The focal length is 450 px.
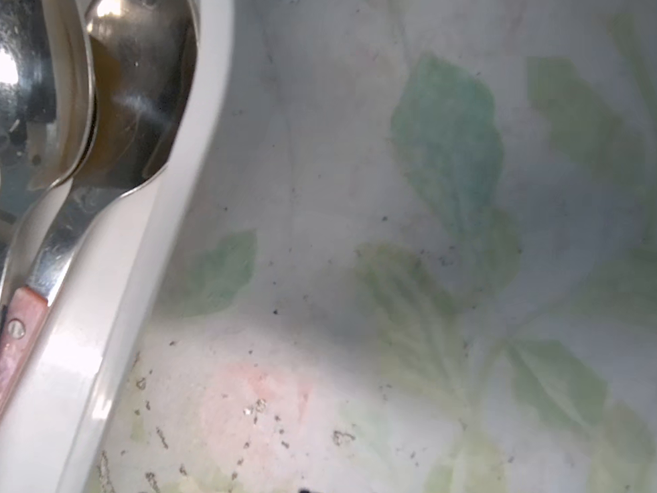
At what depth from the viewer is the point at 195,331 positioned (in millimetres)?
149

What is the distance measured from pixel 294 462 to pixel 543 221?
0.356ft

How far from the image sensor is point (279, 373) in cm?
15.6

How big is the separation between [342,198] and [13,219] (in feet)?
0.335

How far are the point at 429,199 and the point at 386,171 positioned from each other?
16 mm

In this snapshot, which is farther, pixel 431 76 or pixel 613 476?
pixel 613 476

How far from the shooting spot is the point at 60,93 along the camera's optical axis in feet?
0.340

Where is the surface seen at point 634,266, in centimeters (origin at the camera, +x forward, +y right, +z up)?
(16.8, 8.9, -0.6)

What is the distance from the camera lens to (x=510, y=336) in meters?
0.166

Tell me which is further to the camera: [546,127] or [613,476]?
[613,476]

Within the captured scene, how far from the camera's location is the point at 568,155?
6.32 inches

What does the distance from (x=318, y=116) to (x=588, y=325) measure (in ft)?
0.344

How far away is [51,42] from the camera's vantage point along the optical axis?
0.100m

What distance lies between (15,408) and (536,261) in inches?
7.17

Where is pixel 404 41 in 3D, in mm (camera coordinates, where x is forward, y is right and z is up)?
(148, 21, 58)

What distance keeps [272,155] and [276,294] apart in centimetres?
4.3

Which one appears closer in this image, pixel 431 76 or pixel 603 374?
pixel 431 76

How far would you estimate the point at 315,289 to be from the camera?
0.505 feet

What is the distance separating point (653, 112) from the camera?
16.2 cm

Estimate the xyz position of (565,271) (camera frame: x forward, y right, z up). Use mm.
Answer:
(166, 70, -7)

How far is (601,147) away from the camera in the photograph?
6.36 inches
